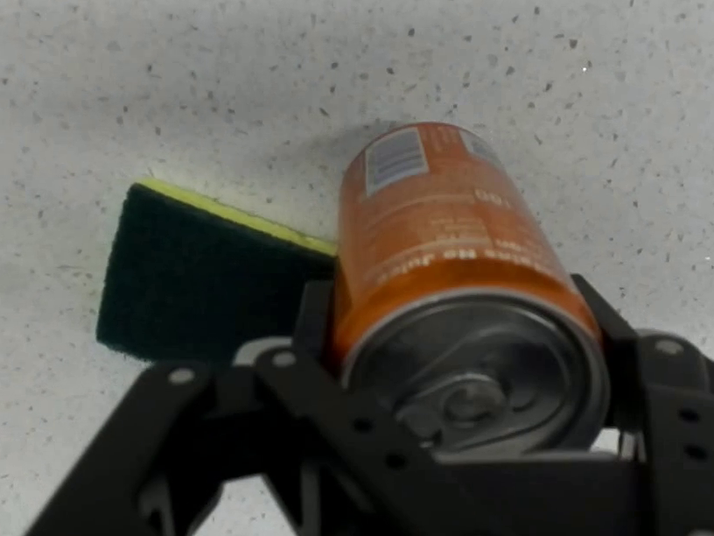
please estimate depth for the green-yellow sponge seen at (206, 279)
(1) 22.3 cm (2) 15.8 cm
1

Give me the difference in range between the spot at (94, 160) and the spot at (291, 391), the first being farther.
(1) 16.4 cm (2) 11.0 cm
2

The spot at (334, 32) from the green-yellow sponge seen at (206, 279), distance?
(1) 33.6 cm (2) 63.8 cm (3) 17.8 cm (4) 9.4 cm
4

Range to the spot at (515, 294)?
(1) 12.7 cm (2) 19.3 cm (3) 29.4 cm
1

how far between the spot at (248, 91) and the spot at (291, 391)
(1) 13.0 cm (2) 8.2 cm (3) 20.6 cm (4) 5.2 cm
1

